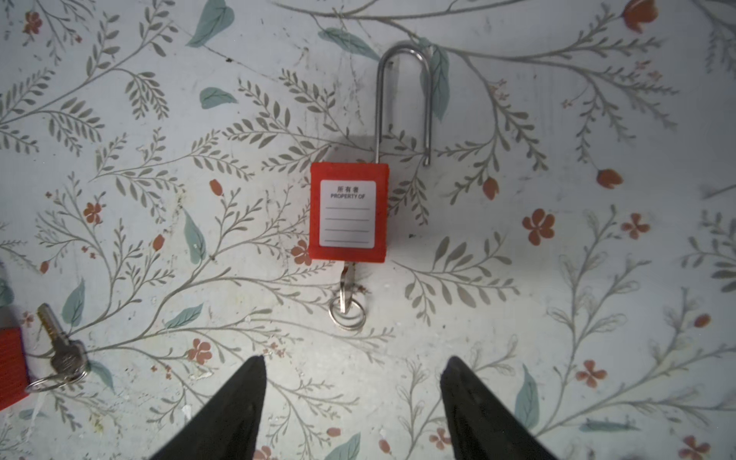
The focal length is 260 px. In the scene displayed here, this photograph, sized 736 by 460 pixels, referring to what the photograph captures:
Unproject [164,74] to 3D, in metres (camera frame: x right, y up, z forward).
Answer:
(-0.112, 0.083, 0.152)

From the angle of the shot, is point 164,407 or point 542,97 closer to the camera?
point 542,97

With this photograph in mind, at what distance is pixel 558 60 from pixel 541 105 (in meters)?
0.021

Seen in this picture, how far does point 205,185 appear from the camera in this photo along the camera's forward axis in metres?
0.154

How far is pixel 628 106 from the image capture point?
0.418 ft

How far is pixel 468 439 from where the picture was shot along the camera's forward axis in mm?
79

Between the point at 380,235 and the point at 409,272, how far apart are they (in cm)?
3.4

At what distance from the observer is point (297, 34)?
14.2cm

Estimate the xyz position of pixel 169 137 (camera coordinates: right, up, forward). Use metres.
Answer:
(-0.111, 0.049, 0.154)

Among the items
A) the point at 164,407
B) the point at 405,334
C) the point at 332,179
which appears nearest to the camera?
the point at 332,179

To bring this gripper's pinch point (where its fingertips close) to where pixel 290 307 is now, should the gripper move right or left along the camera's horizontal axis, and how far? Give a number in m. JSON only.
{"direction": "left", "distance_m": 0.037}

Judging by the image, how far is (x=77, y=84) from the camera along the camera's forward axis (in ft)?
0.520

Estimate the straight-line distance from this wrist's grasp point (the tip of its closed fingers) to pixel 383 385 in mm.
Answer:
70

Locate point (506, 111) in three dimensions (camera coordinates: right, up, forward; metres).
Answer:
(0.078, 0.055, 0.133)

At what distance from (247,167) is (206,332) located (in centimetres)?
9.9

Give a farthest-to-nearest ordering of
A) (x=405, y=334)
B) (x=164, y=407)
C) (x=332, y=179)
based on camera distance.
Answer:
(x=164, y=407) → (x=405, y=334) → (x=332, y=179)

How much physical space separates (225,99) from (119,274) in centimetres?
12.4

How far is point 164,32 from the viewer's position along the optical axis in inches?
5.91

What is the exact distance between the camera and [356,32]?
0.455 ft

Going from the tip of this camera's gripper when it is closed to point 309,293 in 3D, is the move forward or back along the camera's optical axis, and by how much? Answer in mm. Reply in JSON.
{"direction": "forward", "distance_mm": 57}

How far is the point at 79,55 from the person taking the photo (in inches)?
6.18

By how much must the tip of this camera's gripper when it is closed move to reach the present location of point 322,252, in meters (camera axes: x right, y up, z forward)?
(-0.015, 0.037, 0.033)

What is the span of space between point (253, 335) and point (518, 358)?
153mm

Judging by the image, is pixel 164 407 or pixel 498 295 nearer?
pixel 498 295

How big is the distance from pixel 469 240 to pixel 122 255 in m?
0.210

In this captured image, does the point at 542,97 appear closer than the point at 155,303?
Yes

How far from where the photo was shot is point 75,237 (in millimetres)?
166
